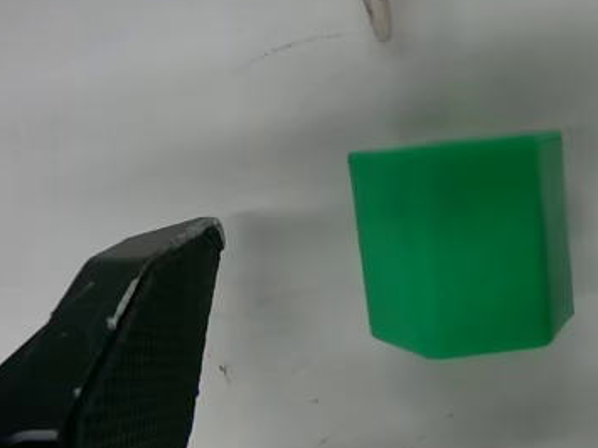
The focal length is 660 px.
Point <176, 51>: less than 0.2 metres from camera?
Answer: Yep
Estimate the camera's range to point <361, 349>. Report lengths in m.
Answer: Roughly 0.116 metres
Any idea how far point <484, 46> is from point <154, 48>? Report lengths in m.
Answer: Roughly 0.056 metres
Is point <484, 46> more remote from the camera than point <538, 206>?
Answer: Yep
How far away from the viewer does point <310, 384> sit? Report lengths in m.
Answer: Roughly 0.117 metres
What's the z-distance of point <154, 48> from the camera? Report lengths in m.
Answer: Roughly 0.114 metres
